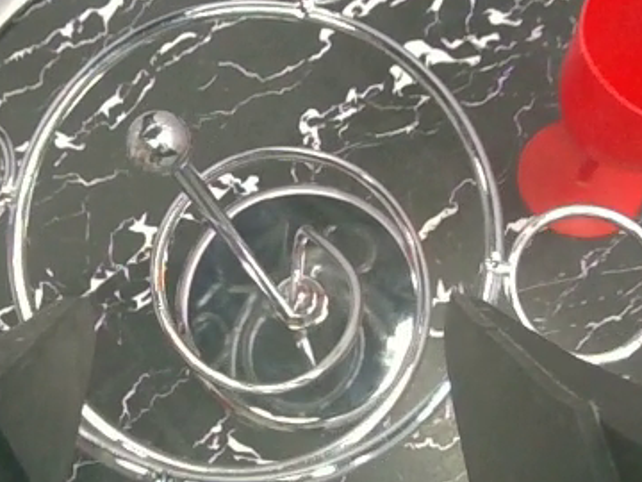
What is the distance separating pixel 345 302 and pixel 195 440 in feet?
0.382

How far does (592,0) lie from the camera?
324 mm

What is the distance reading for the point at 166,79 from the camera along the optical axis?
1.634 ft

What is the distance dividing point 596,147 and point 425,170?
137mm

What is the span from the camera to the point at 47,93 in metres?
0.499

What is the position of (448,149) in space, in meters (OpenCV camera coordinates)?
(0.077, -0.056, 0.478)

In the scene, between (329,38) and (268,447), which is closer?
(268,447)

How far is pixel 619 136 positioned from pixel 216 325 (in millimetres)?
244

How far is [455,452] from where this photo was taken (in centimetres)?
43.5

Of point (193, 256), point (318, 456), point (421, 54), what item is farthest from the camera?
point (421, 54)

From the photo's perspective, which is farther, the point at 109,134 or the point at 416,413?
the point at 109,134

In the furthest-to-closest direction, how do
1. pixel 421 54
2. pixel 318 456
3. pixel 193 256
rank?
pixel 421 54
pixel 193 256
pixel 318 456

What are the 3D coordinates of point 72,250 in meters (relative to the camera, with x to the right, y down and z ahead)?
(-0.155, 0.006, 0.472)

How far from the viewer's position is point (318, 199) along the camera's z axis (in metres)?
0.474

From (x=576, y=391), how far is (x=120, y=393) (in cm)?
38.9

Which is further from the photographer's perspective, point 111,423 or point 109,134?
point 109,134

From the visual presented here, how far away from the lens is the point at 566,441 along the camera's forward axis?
0.093m

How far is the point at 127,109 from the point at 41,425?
0.397 meters

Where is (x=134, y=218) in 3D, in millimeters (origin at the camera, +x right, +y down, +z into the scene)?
(-117, -14, 476)

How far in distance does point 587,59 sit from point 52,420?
26.0 cm

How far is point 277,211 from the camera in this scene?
473 millimetres

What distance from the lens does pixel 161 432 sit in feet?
1.454

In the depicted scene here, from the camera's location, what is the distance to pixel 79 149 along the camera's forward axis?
19.23 inches
